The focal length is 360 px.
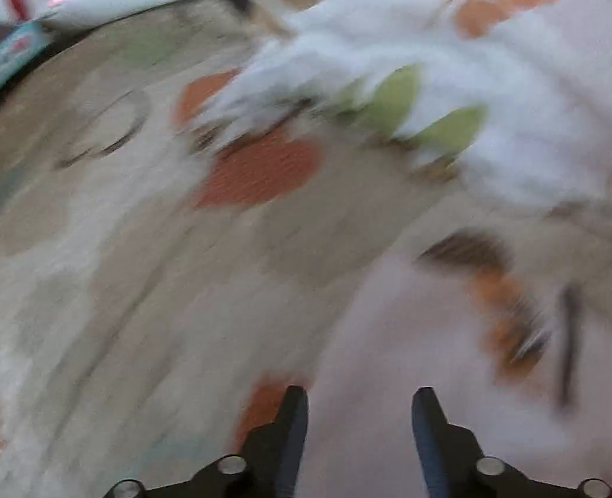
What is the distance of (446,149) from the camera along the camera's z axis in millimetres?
222

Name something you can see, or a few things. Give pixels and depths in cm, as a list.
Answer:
- small pale pink garment [374, 426]: 15.5 cm

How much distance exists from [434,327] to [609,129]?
163mm

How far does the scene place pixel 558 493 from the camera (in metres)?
0.05

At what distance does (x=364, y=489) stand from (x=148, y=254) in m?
0.19

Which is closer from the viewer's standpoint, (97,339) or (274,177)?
(97,339)

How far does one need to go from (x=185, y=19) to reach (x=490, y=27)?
1.404ft

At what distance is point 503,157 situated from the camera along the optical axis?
20.3cm

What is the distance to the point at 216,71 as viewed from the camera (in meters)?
0.35

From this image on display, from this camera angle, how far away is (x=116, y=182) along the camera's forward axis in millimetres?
275

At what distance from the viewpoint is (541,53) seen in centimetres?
15.2

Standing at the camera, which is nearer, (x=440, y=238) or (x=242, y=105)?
(x=440, y=238)

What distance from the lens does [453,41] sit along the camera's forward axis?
0.18 metres

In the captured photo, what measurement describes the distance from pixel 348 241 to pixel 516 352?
0.11 m

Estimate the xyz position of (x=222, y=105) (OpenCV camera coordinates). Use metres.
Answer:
(-0.071, -0.119, 0.280)

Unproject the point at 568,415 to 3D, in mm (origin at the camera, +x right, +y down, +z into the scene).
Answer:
(129, 80, 131)

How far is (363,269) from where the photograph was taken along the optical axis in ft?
0.66

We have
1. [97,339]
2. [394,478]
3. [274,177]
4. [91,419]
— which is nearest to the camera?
[394,478]
